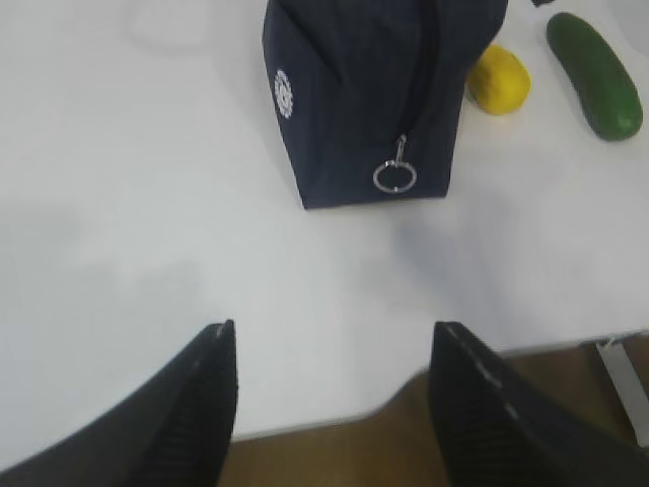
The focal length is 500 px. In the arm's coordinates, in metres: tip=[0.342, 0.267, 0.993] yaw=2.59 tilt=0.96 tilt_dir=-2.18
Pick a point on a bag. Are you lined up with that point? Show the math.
Bag: at (371, 91)
Where the gripper would land if lowered vertically: (298, 481)
Gap right in the picture ≈ 0.027 m
Gap up in the picture ≈ 0.182 m
Picture right, in the arm's axes = (cos(yaw), sin(yaw)) = (cos(2.59), sin(2.59)) = (-0.852, 0.524)
Picture up, in the arm's axes = (-sin(yaw), cos(yaw)) = (-0.524, -0.852)
Move = gap right × picture right + gap up × picture up = 0.027 × (-0.852, 0.524) + 0.182 × (-0.524, -0.852) = (-0.118, -0.141) m
New position = tip + move = (0.342, 0.267) + (-0.118, -0.141) = (0.224, 0.126) m
Distance to move = √((-0.118)² + (-0.141)²) = 0.184 m
Lined up (within 0.02 m)? 0.184 ≥ 0.02, so no
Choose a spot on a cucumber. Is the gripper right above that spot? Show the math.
Cucumber: at (594, 74)
Where the gripper would land if lowered vertically: (298, 481)
Gap right in the picture ≈ 0.244 m
Gap up in the picture ≈ 0.319 m
Picture right, in the arm's axes = (cos(yaw), sin(yaw)) = (cos(2.59), sin(2.59)) = (-0.852, 0.524)
Picture up, in the arm's axes = (-sin(yaw), cos(yaw)) = (-0.524, -0.852)
Move = gap right × picture right + gap up × picture up = 0.244 × (-0.852, 0.524) + 0.319 × (-0.524, -0.852) = (-0.375, -0.144) m
New position = tip + move = (0.342, 0.267) + (-0.375, -0.144) = (-0.033, 0.123) m
Distance to move = √((-0.375)² + (-0.144)²) = 0.402 m
Lined up (within 0.02 m)? 0.402 ≥ 0.02, so no
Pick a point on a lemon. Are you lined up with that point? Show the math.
Lemon: at (500, 80)
Where the gripper would land if lowered vertically: (298, 481)
Gap right in the picture ≈ 0.153 m
Gap up in the picture ≈ 0.296 m
Picture right, in the arm's axes = (cos(yaw), sin(yaw)) = (cos(2.59), sin(2.59)) = (-0.852, 0.524)
Picture up, in the arm's axes = (-sin(yaw), cos(yaw)) = (-0.524, -0.852)
Move = gap right × picture right + gap up × picture up = 0.153 × (-0.852, 0.524) + 0.296 × (-0.524, -0.852) = (-0.285, -0.172) m
New position = tip + move = (0.342, 0.267) + (-0.285, -0.172) = (0.057, 0.095) m
Distance to move = √((-0.285)² + (-0.172)²) = 0.333 m
Lined up (within 0.02 m)? 0.333 ≥ 0.02, so no
